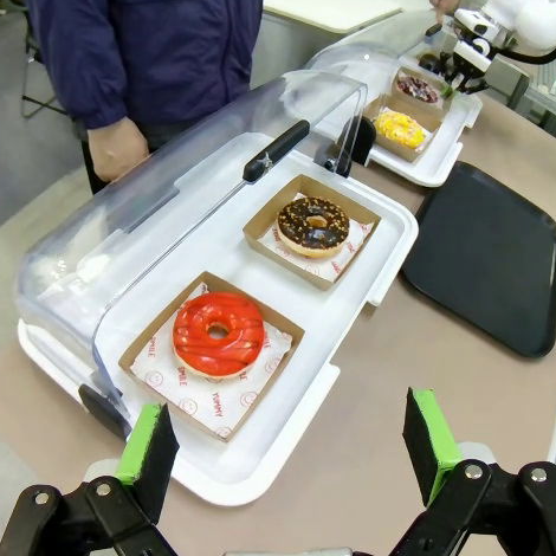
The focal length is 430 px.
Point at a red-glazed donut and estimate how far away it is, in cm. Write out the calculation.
Position in the image: (213, 357)
Endpoints: (173, 335), (264, 335)
Size in pixels = 264 - 173 = 91 px
Actual size ≈ 9.2 cm
Distance = focal length · actual size / size in pixels = 430 · 9.2 / 91 = 43.5 cm
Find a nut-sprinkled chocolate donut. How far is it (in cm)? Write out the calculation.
Position in the image: (314, 225)
Endpoints: (278, 227), (348, 227)
Size in pixels = 348 - 278 = 70 px
Actual size ≈ 9.1 cm
Distance = focal length · actual size / size in pixels = 430 · 9.1 / 70 = 55.9 cm
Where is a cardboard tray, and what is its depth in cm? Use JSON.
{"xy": [303, 183], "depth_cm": 58.7}
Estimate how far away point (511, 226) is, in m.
0.654
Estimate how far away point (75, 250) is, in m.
0.410
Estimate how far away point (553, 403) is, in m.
0.475
